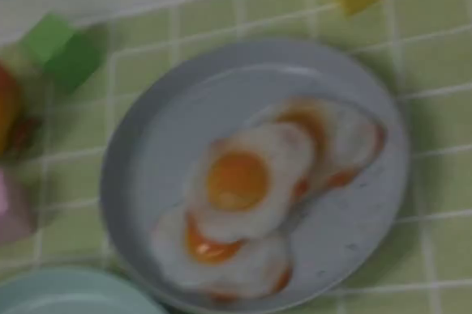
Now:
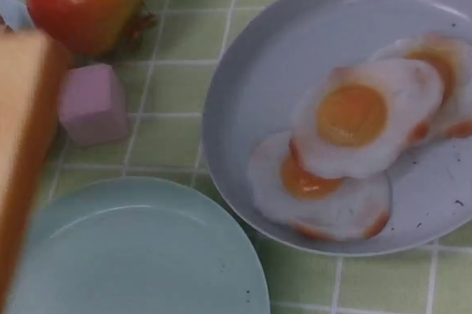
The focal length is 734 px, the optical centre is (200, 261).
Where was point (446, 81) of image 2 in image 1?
[315, 137]
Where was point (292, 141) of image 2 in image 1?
[188, 213]
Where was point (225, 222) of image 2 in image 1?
[139, 302]
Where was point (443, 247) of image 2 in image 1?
[346, 290]
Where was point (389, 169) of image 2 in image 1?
[282, 225]
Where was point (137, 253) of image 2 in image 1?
out of view
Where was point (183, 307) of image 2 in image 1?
out of view
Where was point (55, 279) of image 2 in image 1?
out of view
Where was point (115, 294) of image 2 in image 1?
out of view
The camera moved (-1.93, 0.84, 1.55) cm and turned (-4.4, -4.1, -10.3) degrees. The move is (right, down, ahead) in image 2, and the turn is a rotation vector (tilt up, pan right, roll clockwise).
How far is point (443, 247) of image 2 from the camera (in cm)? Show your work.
In image 1: (346, 290)
Lens distortion: small
Without the rotation = (346, 290) rotated by (4.4, 4.1, 10.3) degrees = (398, 265)
Disparity in x = 398 − 443 = -45 px
Pixels from centre = 398 − 200 = 198 px
Depth = (focal length × move right − pixels from centre × move ahead) ÷ disparity = (734 × (-1.93) − 198 × 1.55) ÷ (-45) = (-1416.62 − 306.9) ÷ (-45) = -1723.52 ÷ (-45) = 38.3 cm
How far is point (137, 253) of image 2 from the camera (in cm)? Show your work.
In image 1: out of view, so can't triangulate
Depth by eye ≈ 43.7 cm
